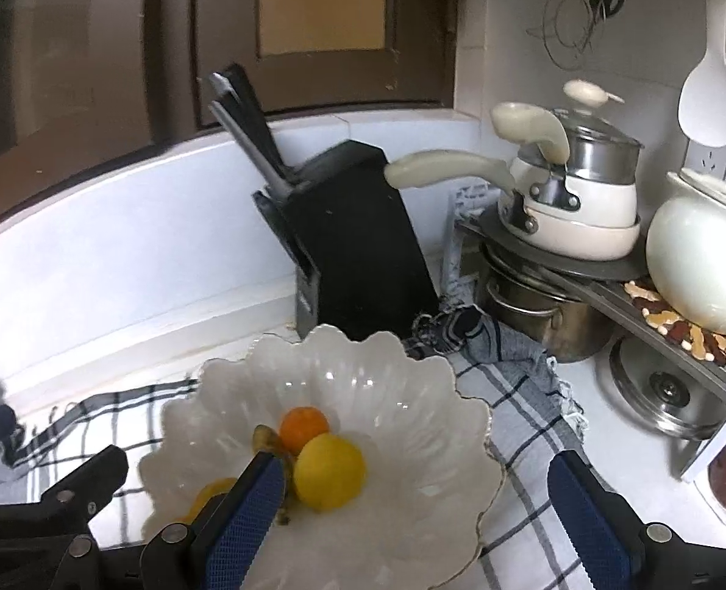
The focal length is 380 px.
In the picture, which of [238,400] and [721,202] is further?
[238,400]

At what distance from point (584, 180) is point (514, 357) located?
0.208 metres

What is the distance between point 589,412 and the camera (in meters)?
0.339

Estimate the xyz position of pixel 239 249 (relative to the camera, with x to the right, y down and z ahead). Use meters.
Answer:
(-0.154, -0.059, 0.448)

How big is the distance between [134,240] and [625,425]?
59.7cm

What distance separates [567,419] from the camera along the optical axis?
32.6 cm

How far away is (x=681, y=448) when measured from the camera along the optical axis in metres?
0.275

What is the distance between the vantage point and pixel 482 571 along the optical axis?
8.55 inches

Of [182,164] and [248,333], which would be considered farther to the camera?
[248,333]

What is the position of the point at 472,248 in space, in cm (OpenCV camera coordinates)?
(14.3, -6.4, 48.5)

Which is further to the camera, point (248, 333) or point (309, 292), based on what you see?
point (248, 333)

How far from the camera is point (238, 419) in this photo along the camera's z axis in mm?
337

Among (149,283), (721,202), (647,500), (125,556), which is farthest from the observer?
(149,283)

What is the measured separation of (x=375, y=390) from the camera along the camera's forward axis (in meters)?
0.347

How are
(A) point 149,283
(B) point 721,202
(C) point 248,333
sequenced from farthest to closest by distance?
(C) point 248,333 > (A) point 149,283 > (B) point 721,202

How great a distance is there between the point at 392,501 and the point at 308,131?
0.392 m

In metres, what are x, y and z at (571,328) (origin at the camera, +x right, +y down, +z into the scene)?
(0.231, 0.032, 0.372)

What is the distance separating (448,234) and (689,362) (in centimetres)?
32.4

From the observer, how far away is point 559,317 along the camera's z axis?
36.6cm

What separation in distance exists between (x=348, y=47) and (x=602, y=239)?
15.80 inches

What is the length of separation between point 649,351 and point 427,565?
1.184 ft

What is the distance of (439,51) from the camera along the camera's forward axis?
1.525 ft

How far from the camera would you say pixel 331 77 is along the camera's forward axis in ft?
1.451
